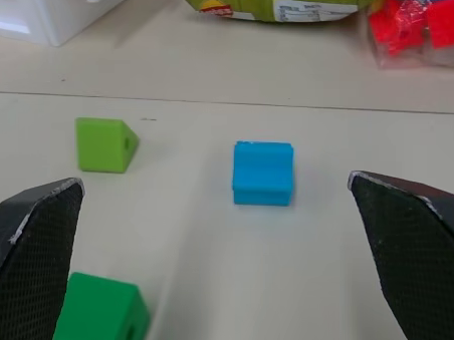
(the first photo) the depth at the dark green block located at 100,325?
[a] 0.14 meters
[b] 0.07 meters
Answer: a
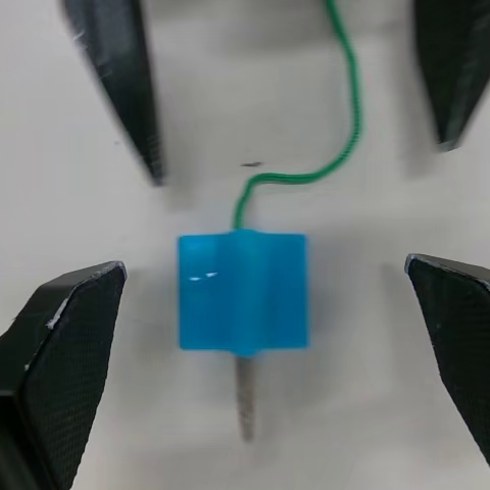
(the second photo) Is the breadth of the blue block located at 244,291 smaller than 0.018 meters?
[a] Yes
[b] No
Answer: b
